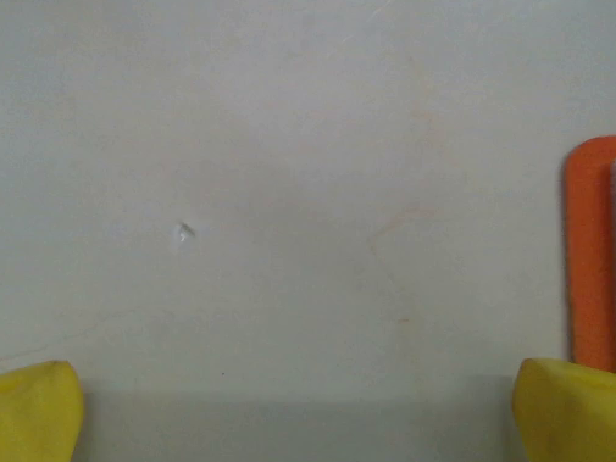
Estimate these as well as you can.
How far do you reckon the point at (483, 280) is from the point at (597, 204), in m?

0.029 meters

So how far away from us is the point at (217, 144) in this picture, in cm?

10.1 centimeters

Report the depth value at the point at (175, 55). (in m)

0.100 meters

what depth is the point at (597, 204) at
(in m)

0.102 meters

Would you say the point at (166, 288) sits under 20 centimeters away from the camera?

yes

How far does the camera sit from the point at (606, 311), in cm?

10.2 centimeters

